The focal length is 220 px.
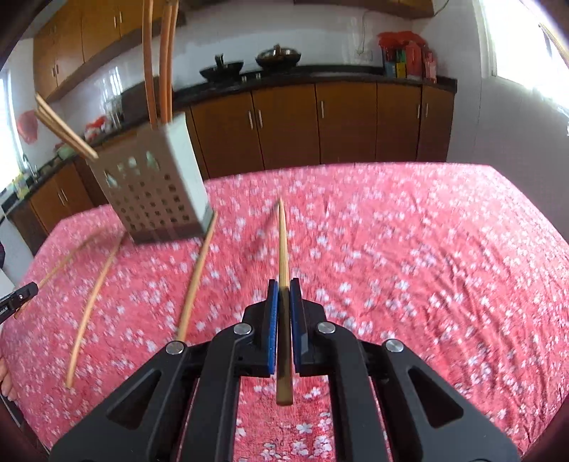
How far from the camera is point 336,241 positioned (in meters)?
0.233

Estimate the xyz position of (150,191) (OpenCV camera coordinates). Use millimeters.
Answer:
(-152, -46, 215)

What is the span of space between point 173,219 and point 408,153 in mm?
1695

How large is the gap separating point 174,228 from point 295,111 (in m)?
1.200

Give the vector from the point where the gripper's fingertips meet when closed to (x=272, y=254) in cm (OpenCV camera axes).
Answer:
(-1.3, -1.2, 10.1)

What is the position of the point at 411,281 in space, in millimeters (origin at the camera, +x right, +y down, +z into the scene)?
(120, 48, 179)

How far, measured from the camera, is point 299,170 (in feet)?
1.217

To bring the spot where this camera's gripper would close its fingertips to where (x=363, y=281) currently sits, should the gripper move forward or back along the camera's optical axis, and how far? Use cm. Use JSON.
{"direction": "forward", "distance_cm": 5.9}

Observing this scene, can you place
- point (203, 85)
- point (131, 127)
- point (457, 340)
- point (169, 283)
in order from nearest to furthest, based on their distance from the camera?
1. point (457, 340)
2. point (169, 283)
3. point (131, 127)
4. point (203, 85)

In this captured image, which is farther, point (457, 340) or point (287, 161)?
point (287, 161)

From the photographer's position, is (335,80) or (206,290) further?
(335,80)

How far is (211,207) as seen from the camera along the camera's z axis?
314 mm

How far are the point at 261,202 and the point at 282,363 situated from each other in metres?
0.244

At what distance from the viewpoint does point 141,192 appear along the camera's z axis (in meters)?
0.214

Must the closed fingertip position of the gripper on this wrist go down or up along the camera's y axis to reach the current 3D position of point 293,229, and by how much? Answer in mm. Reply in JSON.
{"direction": "up", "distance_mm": 38}

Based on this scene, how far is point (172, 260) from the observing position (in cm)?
23.6

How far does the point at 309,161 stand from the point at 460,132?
1282 mm

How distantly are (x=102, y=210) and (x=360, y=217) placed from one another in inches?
20.72

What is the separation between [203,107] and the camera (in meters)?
1.100

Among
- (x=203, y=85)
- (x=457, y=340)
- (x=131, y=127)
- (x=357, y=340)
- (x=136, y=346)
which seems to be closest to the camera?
(x=357, y=340)

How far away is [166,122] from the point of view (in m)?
0.168

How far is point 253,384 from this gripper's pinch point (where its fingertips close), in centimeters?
7.8

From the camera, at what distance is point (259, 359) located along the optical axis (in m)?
0.066

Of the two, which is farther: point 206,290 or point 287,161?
point 287,161

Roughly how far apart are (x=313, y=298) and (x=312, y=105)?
129.2cm

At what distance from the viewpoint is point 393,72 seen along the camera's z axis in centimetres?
128.8

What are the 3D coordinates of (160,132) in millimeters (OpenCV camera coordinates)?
(-116, -94, 169)
